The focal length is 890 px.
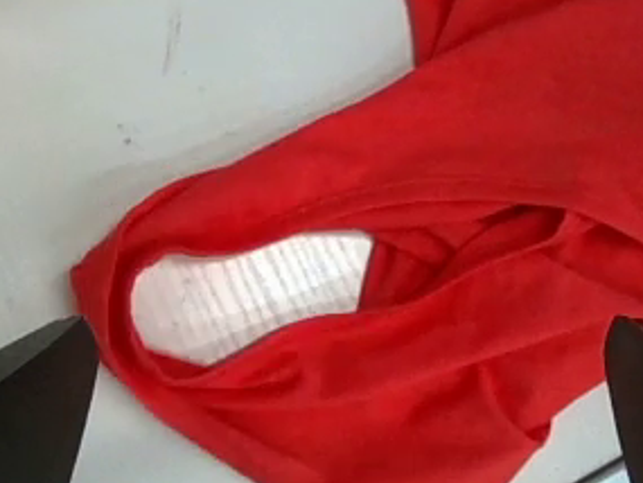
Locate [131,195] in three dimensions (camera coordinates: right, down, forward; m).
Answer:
(-0.073, -0.018, 0.343)

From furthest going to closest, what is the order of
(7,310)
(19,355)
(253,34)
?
(253,34), (7,310), (19,355)

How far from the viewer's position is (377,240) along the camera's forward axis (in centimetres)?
36.0

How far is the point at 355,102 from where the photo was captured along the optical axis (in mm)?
366

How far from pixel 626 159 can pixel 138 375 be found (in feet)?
0.683

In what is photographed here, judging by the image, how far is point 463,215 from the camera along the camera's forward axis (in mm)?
349

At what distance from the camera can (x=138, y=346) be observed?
32.3 centimetres

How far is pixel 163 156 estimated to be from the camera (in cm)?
34.7

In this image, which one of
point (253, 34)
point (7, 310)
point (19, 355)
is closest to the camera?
point (19, 355)

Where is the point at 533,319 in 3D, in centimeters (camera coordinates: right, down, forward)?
(8.3, 3.0, 34.2)

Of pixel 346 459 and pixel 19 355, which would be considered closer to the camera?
pixel 19 355

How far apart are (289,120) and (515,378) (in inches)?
5.39

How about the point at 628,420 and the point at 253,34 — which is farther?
the point at 253,34

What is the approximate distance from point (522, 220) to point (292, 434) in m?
0.124

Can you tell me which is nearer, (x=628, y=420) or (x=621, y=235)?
(x=628, y=420)

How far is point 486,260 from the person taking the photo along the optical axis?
1.139ft

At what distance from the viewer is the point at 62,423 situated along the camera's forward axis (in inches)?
5.41

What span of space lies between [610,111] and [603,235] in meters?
0.051

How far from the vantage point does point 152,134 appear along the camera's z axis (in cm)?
34.7

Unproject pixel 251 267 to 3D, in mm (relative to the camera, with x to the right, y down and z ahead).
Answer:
(-27, 10, 350)

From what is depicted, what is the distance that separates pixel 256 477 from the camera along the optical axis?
0.333 metres

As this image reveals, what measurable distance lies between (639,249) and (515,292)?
0.064 metres

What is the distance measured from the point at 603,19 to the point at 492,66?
48 mm
